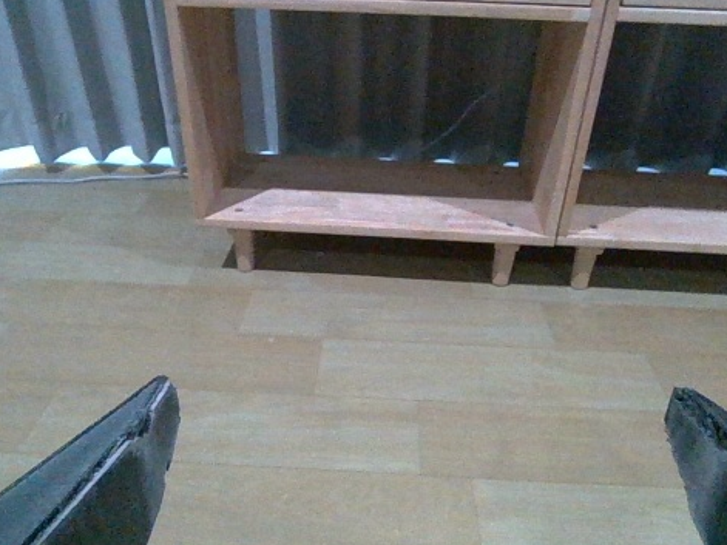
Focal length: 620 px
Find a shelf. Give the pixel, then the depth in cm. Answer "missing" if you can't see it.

(x=383, y=213), 108.3cm

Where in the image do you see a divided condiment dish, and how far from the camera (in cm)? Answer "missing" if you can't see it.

missing

